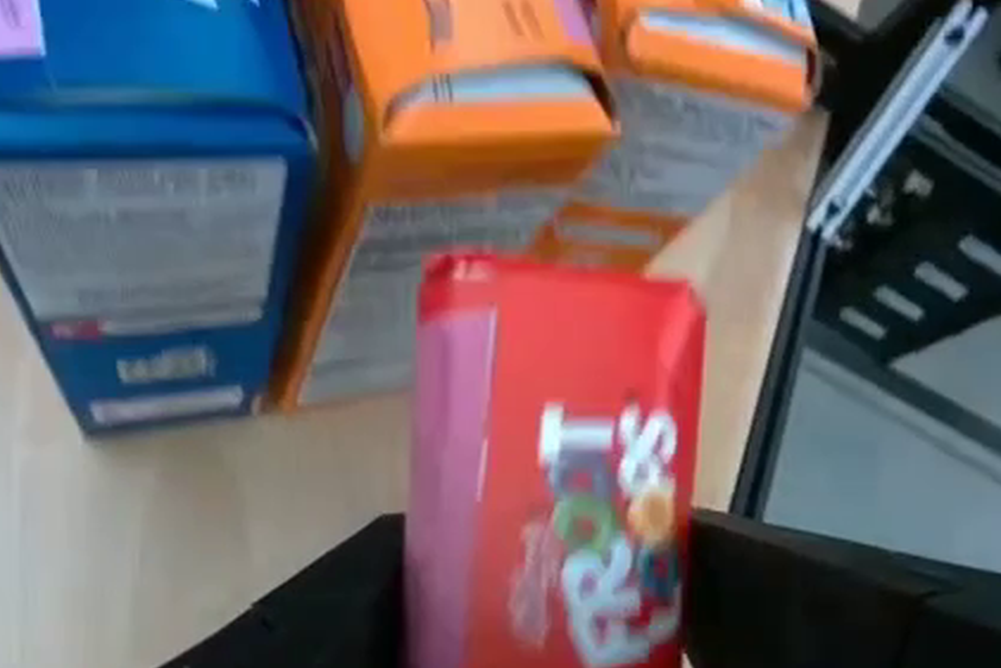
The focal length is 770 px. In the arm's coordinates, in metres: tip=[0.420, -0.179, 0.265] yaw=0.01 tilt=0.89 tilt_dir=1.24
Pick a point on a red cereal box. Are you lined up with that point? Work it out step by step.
Red cereal box: pixel (559, 531)
Spot straight below the gripper: (536, 548)
Error right in the picture ≈ -0.009 m, after correcting for the viewing angle (in raw pixels, the point is right of the landing spot)
Error up in the picture ≈ -0.006 m, after correcting for the viewing angle (in raw pixels, the point is above the landing spot)
Picture right, in the arm's axes = (cos(yaw), sin(yaw)) = (cos(0.01), sin(0.01)) = (1.000, 0.010)
Picture up, in the arm's axes = (-sin(yaw), cos(yaw)) = (-0.010, 1.000)
Move = error right · picture right + error up · picture up = -0.009 · (1.000, 0.010) + (-0.006) · (-0.010, 1.000) = (-0.009, -0.006) m
Target = tip + move = (0.420, -0.179) + (-0.009, -0.006) = (0.411, -0.185) m
Distance to move = √((-0.009)² + (-0.006)²) = 0.011 m
Lined up (within 0.02 m)? 0.011 < 0.02, so yes
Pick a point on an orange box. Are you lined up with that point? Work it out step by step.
Orange box: pixel (455, 120)
Spot straight below the gripper: (536, 548)
Error right in the picture ≈ -0.023 m
Error up in the picture ≈ 0.049 m
Picture right, in the arm's axes = (cos(yaw), sin(yaw)) = (cos(0.01), sin(0.01)) = (1.000, 0.010)
Picture up, in the arm's axes = (-sin(yaw), cos(yaw)) = (-0.010, 1.000)
Move = error right · picture right + error up · picture up = -0.023 · (1.000, 0.010) + 0.049 · (-0.010, 1.000) = (-0.023, 0.049) m
Target = tip + move = (0.420, -0.179) + (-0.023, 0.049) = (0.397, -0.130) m
Distance to move = √((-0.023)² + 0.049²) = 0.054 m
Lined up (within 0.02 m)? 0.054 ≥ 0.02, so no
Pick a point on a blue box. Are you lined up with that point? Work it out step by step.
Blue box: pixel (122, 205)
Spot straight below the gripper: (536, 548)
Error right in the picture ≈ -0.062 m
Error up in the picture ≈ 0.037 m
Picture right, in the arm's axes = (cos(yaw), sin(yaw)) = (cos(0.01), sin(0.01)) = (1.000, 0.010)
Picture up, in the arm's axes = (-sin(yaw), cos(yaw)) = (-0.010, 1.000)
Move = error right · picture right + error up · picture up = -0.062 · (1.000, 0.010) + 0.037 · (-0.010, 1.000) = (-0.062, 0.036) m
Target = tip + move = (0.420, -0.179) + (-0.062, 0.036) = (0.358, -0.143) m
Distance to move = √((-0.062)² + 0.036²) = 0.072 m
Lined up (within 0.02 m)? 0.072 ≥ 0.02, so no
